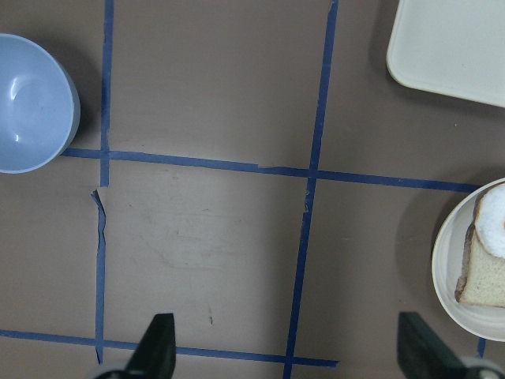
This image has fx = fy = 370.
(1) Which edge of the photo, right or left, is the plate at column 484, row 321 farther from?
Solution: left
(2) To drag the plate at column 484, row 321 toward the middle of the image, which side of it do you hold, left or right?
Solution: left
